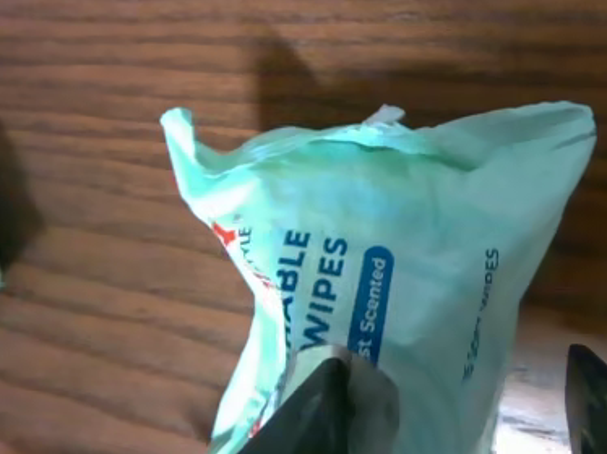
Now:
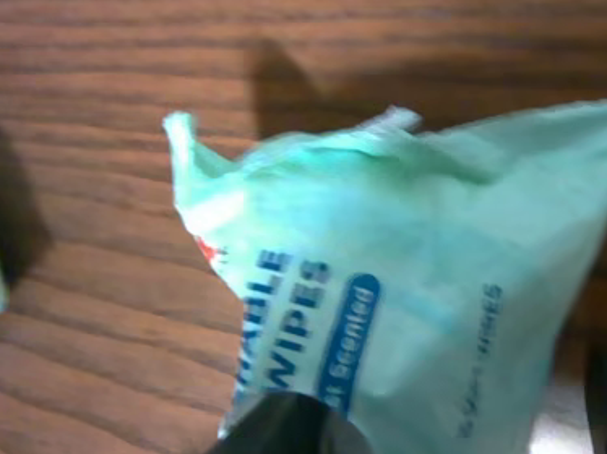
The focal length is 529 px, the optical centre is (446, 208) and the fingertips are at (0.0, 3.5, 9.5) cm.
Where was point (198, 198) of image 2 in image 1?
[209, 186]
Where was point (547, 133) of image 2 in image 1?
[518, 127]
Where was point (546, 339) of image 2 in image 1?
[517, 299]
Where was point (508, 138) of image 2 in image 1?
[487, 131]
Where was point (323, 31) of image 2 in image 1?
[314, 32]
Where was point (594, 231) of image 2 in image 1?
[561, 205]
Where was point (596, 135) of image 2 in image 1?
[557, 128]
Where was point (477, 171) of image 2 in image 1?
[463, 159]
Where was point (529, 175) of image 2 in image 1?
[507, 162]
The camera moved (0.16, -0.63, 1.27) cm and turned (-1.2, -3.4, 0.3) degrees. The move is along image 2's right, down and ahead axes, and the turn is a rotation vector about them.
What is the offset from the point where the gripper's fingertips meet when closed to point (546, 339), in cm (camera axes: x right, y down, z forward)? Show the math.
Same point in image 1: (517, 299)
Lens distortion: small
Corrected for the turn = (517, 299) rotated by (1.2, 3.4, -0.3) degrees = (549, 288)
Parallax in y = 288 - 339 = -51 px
Pixels from centre = 288 - 208 = 80 px
Depth = (focal length × move down - pixels from centre × move ahead) / parallax = (529 × (-0.63) - 80 × 1.27) / (-51) = (-333.27 - 101.6) / (-51) = -434.87 / (-51) = 8.5 cm
Right of the camera = (x - centre x) × depth / focal length = (546 - 446) × 8.5 / 529 = 1.6 cm
Down from the camera = (y - centre y) × depth / focal length = (339 - 208) × 8.5 / 529 = 2.1 cm
Offset = (right, down, depth) - fingertips = (1.6, 2.1, 8.5) - (0.0, 3.5, 9.5) = (1.6, -1.4, -1.0) cm
Between the fingers? maybe
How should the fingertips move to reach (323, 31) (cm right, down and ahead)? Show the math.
Same point in image 1: (314, 32)
Lens distortion: small
Corrected for the turn = (314, 32) rotated by (1.2, 3.4, -0.3) degrees = (345, 23)
Parallax in x = 345 - 323 = 22 px
Pixels from centre = 345 - 446 = -101 px
Depth = (focal length × move right - pixels from centre × move ahead) / parallax = (529 × 0.16 - (-101) × 1.27) / 22 = (84.64 - (-128.27)) / 22 = 212.91 / 22 = 9.7 cm
Right of the camera = (x - centre x) × depth / focal length = (323 - 446) × 9.7 / 529 = -2.3 cm
Down from the camera = (y - centre y) × depth / focal length = (31 - 208) × 9.7 / 529 = -3.2 cm
Offset = (right, down, depth) - fingertips = (-2.3, -3.2, 9.7) - (0.0, 3.5, 9.5) = (-2.3, -6.7, 0.2) cm
Between the fingers? no
